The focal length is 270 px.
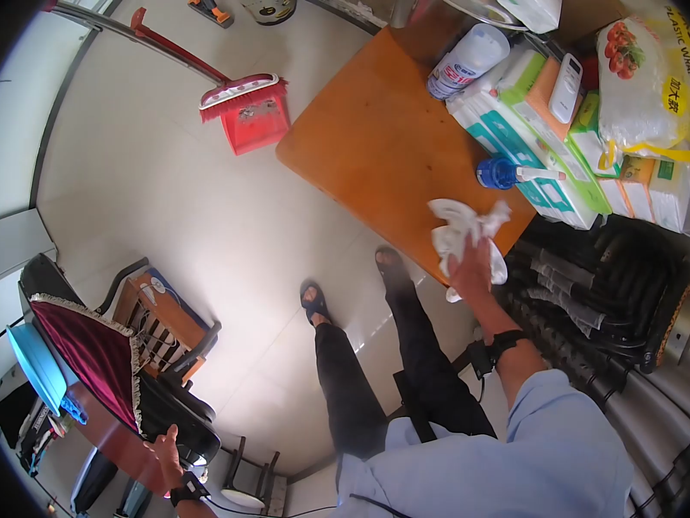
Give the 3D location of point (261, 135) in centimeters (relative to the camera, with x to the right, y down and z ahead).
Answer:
(-32.2, -46.6, 89.4)

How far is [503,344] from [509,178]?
31.2 centimetres

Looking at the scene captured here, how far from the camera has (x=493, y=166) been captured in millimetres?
441

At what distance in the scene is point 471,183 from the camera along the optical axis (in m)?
0.520

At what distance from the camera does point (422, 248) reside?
564 millimetres

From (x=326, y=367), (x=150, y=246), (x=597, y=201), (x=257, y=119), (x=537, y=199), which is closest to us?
(x=597, y=201)

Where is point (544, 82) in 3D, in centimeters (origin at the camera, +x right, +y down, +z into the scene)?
(28.1, -25.6, 23.2)

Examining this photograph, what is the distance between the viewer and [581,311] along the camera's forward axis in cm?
40.0

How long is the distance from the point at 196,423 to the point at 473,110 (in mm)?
984

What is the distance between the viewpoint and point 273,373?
4.079ft

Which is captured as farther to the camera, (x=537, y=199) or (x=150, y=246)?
(x=150, y=246)

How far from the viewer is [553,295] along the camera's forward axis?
538 millimetres

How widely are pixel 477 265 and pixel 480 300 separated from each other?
8.9cm

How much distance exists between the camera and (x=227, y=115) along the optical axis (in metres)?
0.803

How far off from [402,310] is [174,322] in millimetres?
941

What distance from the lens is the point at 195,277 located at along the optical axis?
1.074m

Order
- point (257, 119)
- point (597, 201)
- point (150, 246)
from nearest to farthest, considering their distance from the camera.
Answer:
point (597, 201) < point (257, 119) < point (150, 246)

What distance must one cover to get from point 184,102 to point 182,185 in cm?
41.4

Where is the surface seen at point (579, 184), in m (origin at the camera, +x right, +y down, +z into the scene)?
(0.428, -0.138, 0.326)

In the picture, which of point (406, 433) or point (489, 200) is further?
point (489, 200)

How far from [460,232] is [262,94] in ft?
2.484

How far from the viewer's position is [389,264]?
1000mm

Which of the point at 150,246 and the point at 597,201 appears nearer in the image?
the point at 597,201
